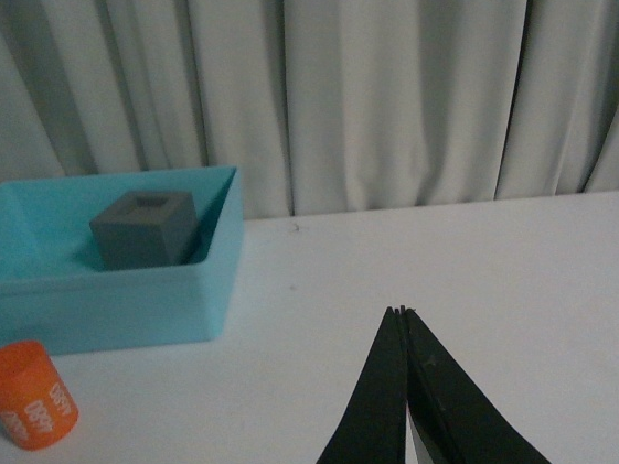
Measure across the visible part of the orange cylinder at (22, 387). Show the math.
Real size ≈ 9.2 cm
Opposite edges: (1, 349), (54, 443)
Size in the image = √((54 − 1)² + (443 − 349)²) = 108 px
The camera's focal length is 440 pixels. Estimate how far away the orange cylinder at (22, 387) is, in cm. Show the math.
Distance from the camera = focal length × real size / size in the image = 440 × 9.2 / 108 = 37.5 cm
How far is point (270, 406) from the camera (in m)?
0.400
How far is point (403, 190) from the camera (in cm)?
70.5
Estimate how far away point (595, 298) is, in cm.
51.7
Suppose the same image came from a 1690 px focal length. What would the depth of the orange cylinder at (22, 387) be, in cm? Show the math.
Distance from the camera = focal length × real size / size in the image = 1690 × 9.2 / 108 = 144.0 cm
